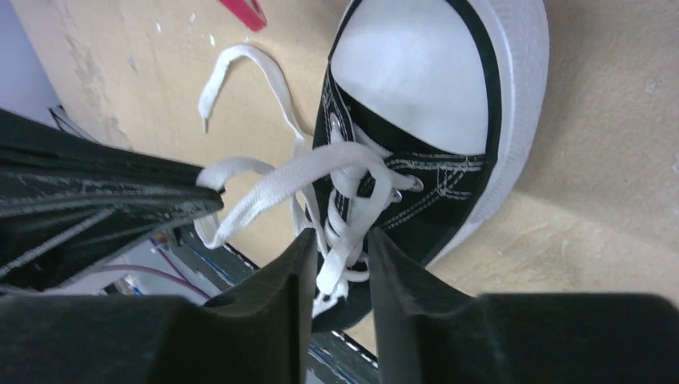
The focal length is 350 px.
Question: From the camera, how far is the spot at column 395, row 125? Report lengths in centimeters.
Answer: 12.6

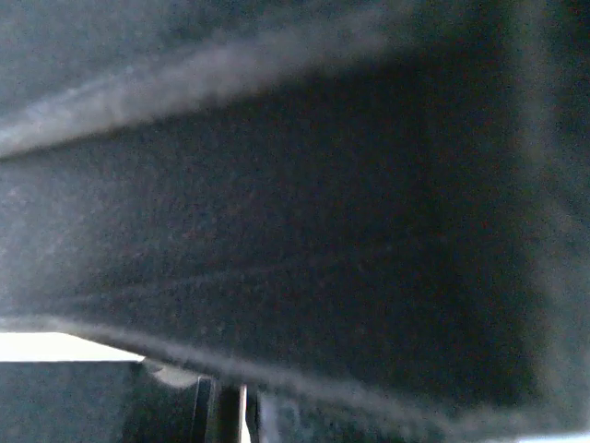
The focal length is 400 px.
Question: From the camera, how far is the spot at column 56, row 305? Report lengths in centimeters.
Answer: 4.7

